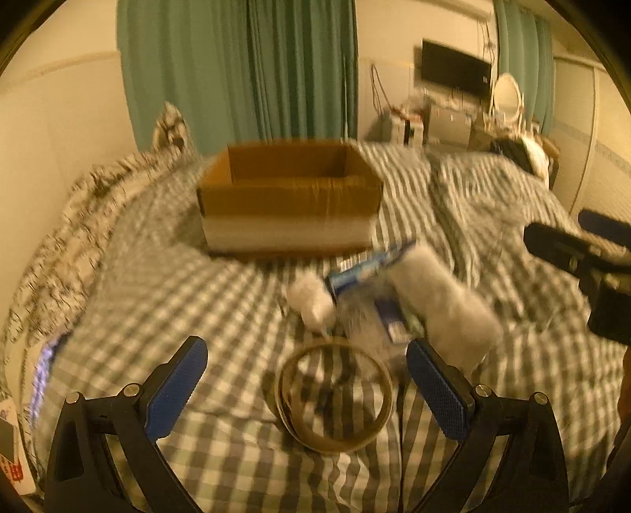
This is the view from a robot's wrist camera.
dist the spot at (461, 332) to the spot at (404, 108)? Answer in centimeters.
About 210.3 cm
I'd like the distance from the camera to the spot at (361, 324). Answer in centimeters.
About 20.8 cm
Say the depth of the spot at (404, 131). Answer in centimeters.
About 150.0 cm
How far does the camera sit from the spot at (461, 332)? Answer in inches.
About 6.3 in
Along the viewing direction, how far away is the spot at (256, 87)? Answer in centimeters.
About 167.9 cm
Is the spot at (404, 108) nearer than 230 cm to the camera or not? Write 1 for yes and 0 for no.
1
